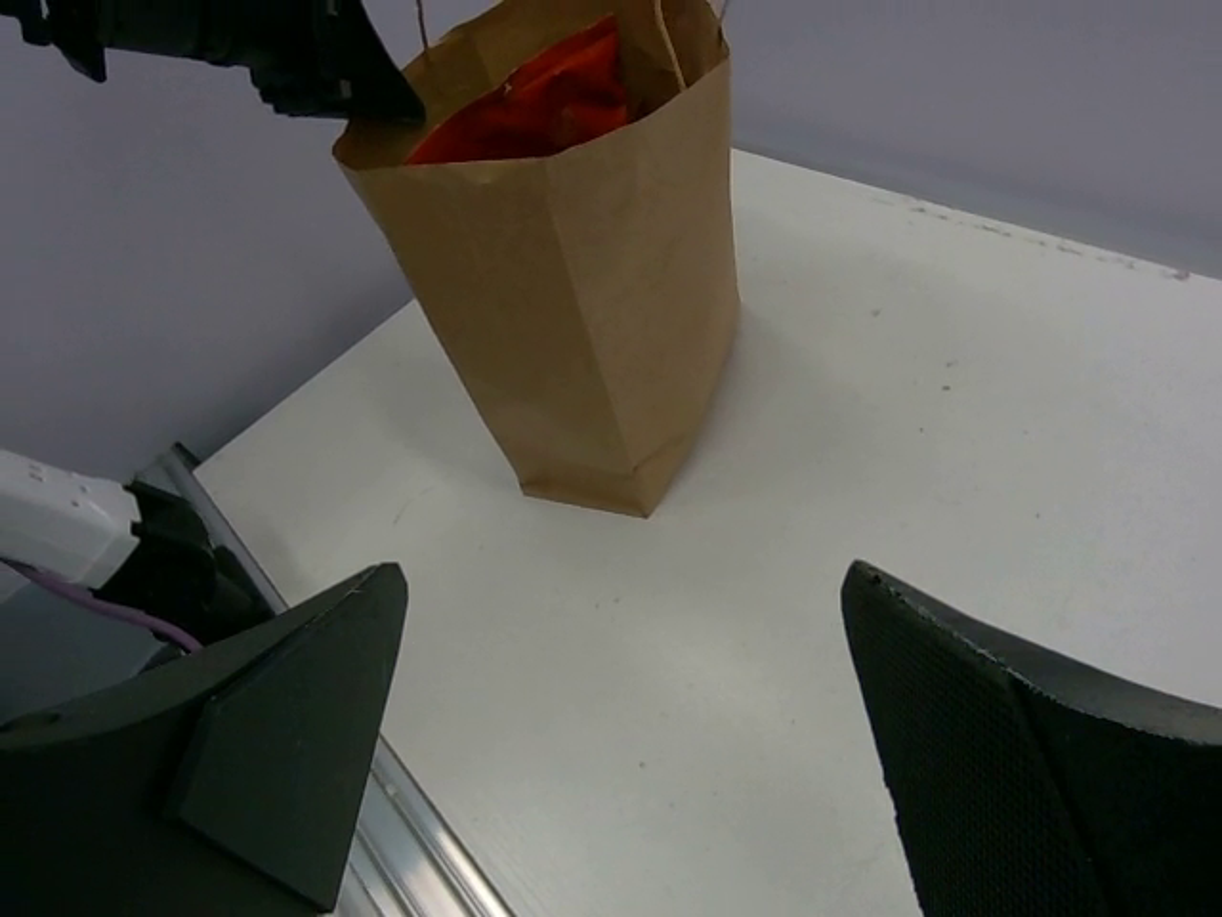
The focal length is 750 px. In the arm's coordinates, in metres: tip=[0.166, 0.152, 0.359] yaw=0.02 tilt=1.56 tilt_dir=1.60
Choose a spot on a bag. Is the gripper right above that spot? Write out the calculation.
Bag: at (573, 287)
Spot straight below the gripper: (795, 889)
Gap right in the image ≈ -0.066 m
Gap up in the image ≈ 0.270 m
Image right, in the arm's axes = (cos(yaw), sin(yaw)) = (cos(0.02), sin(0.02)) = (1.000, 0.020)
Image up, in the arm's axes = (-sin(yaw), cos(yaw)) = (-0.020, 1.000)
Move = gap right × image right + gap up × image up = -0.066 × (1.000, 0.020) + 0.270 × (-0.020, 1.000) = (-0.071, 0.269) m
Target = tip + move = (0.166, 0.152) + (-0.071, 0.269) = (0.095, 0.421) m
Distance to move = √((-0.071)² + 0.269²) = 0.278 m
Lined up (within 0.02 m)? 0.278 ≥ 0.02, so no
